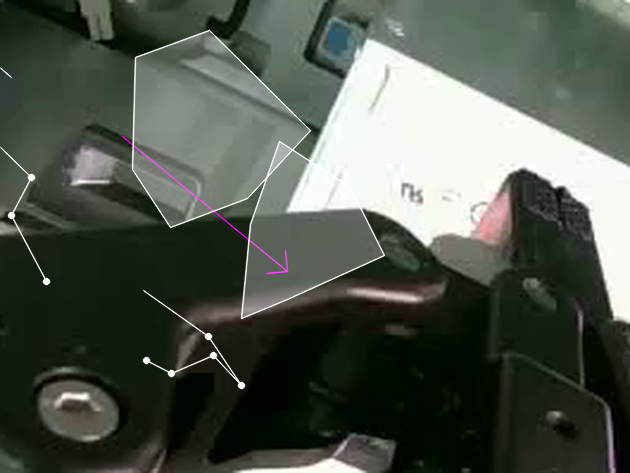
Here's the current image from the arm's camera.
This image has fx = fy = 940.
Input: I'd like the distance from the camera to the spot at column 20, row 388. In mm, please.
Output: 74 millimetres
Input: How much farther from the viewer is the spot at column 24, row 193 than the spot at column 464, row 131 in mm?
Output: 63 millimetres
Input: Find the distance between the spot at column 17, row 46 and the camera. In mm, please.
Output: 340 millimetres
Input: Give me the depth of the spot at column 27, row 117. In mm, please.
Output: 305 millimetres
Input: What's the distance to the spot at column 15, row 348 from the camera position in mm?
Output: 78 millimetres
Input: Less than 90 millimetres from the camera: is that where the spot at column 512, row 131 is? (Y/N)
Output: N
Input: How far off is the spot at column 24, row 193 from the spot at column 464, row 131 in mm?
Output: 126 millimetres
